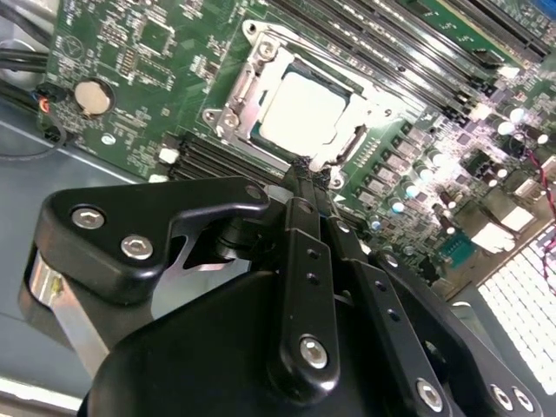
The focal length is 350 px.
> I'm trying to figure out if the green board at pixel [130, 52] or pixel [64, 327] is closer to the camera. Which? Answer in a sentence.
In this photo, of the green board at pixel [130, 52] and pixel [64, 327], the one closer to the camera is pixel [64, 327].
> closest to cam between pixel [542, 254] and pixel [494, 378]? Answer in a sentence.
Out of pixel [542, 254] and pixel [494, 378], closest to the camera is pixel [494, 378].
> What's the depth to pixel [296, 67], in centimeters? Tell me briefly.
The distance between the lens and pixel [296, 67] is 19.4 centimetres.
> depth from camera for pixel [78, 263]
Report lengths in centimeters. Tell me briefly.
The camera sees pixel [78, 263] at a depth of 6.8 centimetres.
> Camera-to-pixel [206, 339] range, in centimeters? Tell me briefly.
The range from the camera to pixel [206, 339] is 6.4 centimetres.
